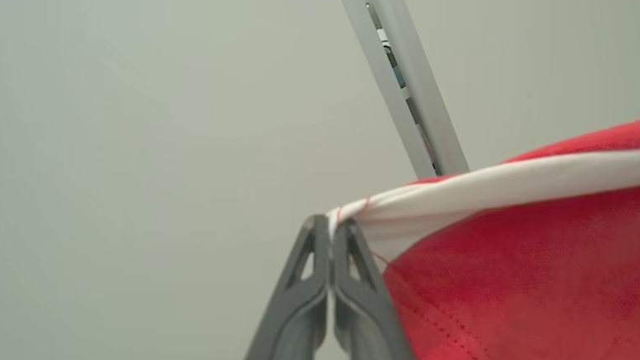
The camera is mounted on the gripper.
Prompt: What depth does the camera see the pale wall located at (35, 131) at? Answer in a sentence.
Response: Relative to the camera, the pale wall located at (35, 131) sits at a depth of 45.4 cm.

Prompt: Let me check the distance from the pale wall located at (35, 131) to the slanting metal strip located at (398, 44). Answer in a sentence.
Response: distance from the pale wall located at (35, 131) to the slanting metal strip located at (398, 44) is roughly 43.8 cm

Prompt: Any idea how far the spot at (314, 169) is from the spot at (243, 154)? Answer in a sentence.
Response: Measured in 3D, the distance from the spot at (314, 169) to the spot at (243, 154) is 9.3 cm.

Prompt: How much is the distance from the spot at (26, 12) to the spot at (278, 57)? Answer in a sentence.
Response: Taking depth into account, the spot at (26, 12) and the spot at (278, 57) are 28.4 cm apart.

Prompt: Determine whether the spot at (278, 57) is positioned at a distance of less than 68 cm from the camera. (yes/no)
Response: Yes

